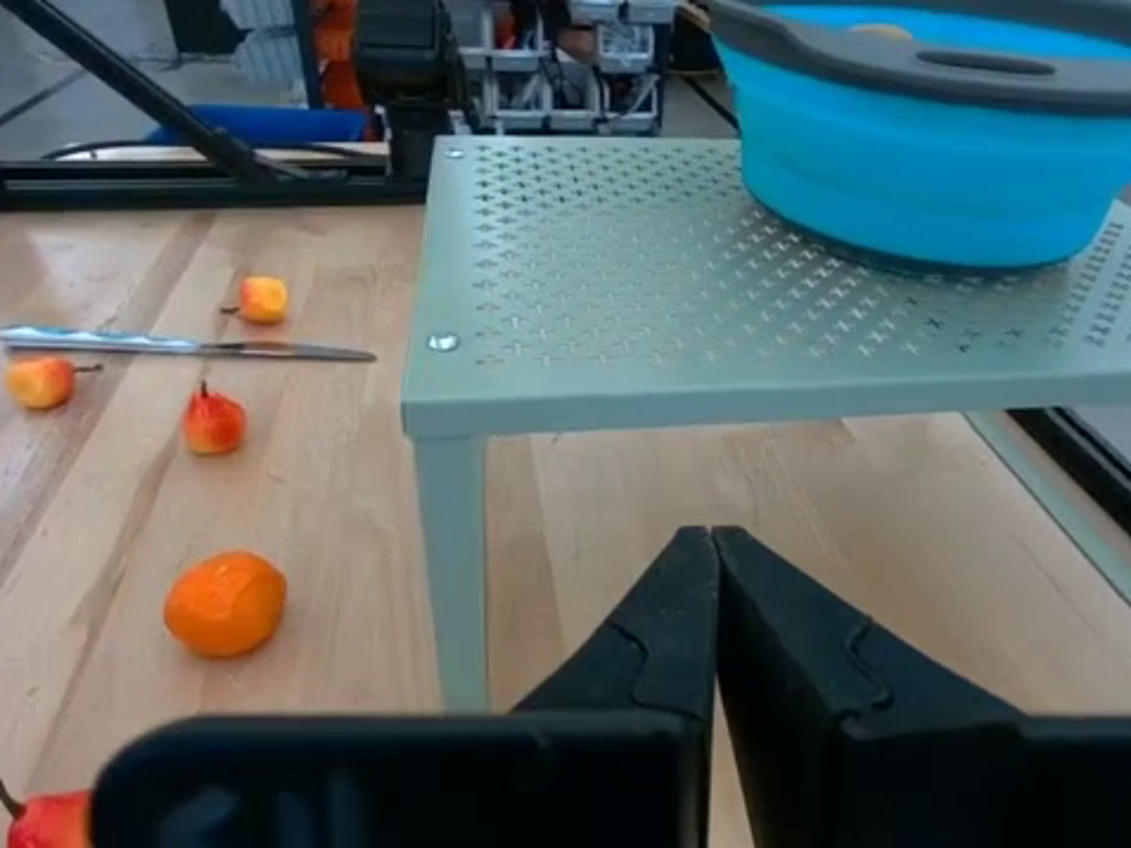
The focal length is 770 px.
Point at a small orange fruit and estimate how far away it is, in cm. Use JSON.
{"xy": [226, 602], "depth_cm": 29.4}
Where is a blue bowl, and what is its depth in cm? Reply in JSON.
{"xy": [951, 164], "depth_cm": 22.5}
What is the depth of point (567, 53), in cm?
228.0
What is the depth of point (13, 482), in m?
0.379
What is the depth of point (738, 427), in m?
0.453
